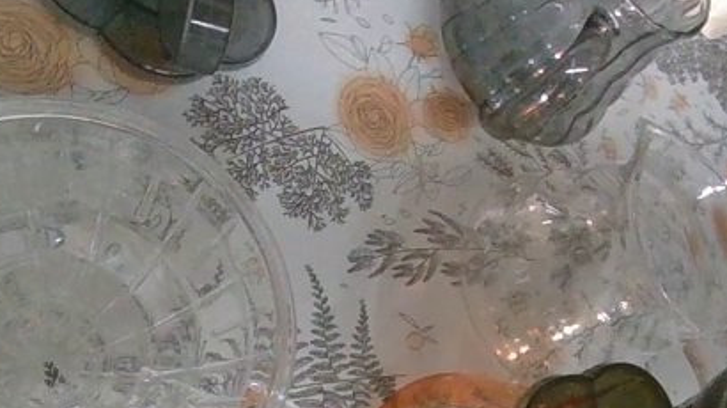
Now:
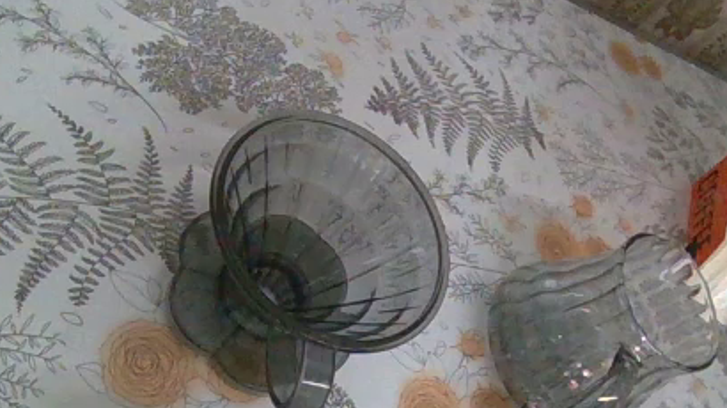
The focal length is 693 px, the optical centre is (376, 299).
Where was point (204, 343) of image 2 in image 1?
[89, 18]
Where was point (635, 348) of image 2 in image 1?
[613, 11]
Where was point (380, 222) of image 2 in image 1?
out of view
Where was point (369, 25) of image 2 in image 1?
out of view
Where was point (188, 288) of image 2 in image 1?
out of view
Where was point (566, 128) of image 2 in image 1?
out of view
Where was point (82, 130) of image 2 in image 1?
out of view
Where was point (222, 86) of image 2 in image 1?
out of view
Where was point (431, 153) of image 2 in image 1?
out of view
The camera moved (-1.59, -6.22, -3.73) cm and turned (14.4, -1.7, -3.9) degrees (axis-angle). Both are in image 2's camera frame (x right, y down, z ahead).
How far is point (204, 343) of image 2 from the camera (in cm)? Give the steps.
Same point in image 1: (89, 18)
Lens distortion: small
With the camera's turn undone = (89, 18) rotated by (-14.4, 1.7, 3.9) degrees = (144, 191)
Disparity in y = 191 - 343 = -152 px
Pixels from centre = 191 - 299 = -108 px
Depth = (focal length * move down - pixels from centre * move ahead) / disparity = (693 * (-6.22) - (-108) * (-3.73)) / (-152) = (-4310.46 - 402.84) / (-152) = -4713.3 / (-152) = 31.0 cm
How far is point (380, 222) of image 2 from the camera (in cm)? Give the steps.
Same point in image 1: out of view, so can't triangulate
Depth by eye ≈ 31.5 cm
